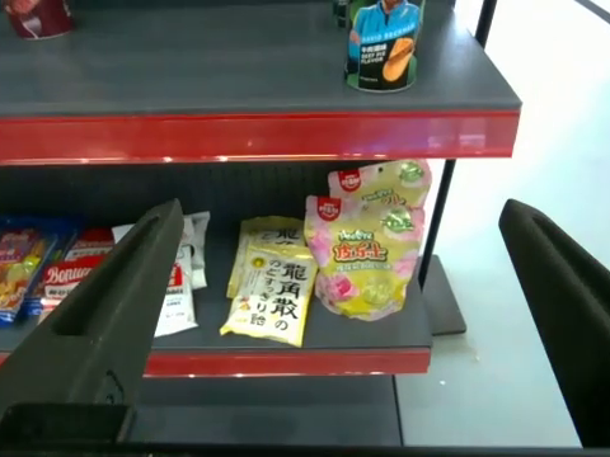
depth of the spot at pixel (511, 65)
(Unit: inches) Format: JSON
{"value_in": 96.2}
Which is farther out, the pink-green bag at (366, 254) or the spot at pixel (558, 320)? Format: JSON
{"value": "pink-green bag at (366, 254)"}
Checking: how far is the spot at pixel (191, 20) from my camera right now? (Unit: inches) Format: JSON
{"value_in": 21.0}
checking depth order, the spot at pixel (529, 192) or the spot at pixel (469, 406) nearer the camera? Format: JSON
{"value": "spot at pixel (469, 406)"}
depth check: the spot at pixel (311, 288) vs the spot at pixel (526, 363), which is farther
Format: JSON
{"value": "spot at pixel (526, 363)"}
